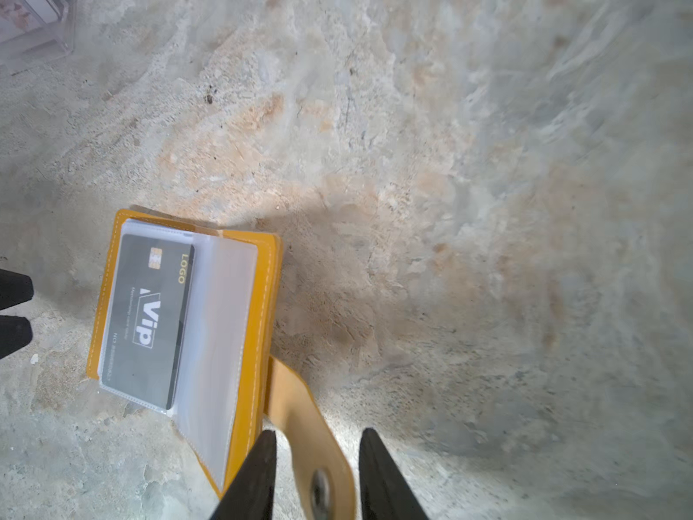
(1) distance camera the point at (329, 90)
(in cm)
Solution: 16.2 centimetres
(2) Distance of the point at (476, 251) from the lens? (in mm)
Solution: 139 millimetres
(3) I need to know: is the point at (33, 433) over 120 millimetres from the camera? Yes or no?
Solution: Yes
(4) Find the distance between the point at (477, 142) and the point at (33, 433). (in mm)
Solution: 336 millimetres
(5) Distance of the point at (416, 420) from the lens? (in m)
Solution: 0.135 metres
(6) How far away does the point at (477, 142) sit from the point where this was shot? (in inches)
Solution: 5.7 inches
